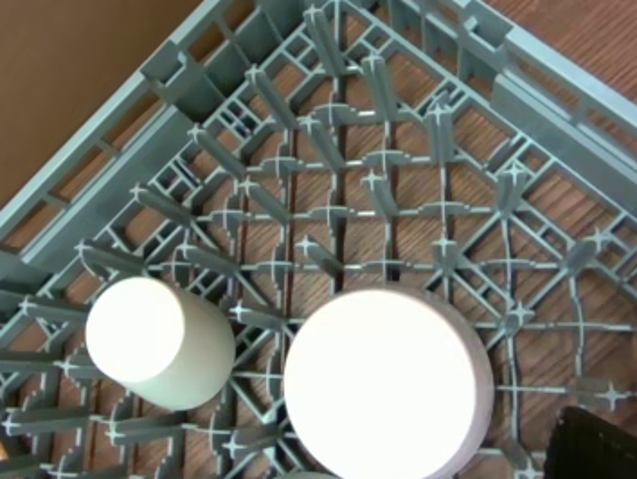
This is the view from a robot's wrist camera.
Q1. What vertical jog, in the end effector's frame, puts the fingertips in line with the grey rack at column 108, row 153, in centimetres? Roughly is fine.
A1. 6 down

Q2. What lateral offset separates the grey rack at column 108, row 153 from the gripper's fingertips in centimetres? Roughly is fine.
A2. 11 left

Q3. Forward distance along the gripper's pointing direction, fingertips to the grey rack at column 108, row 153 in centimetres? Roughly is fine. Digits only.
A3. 32

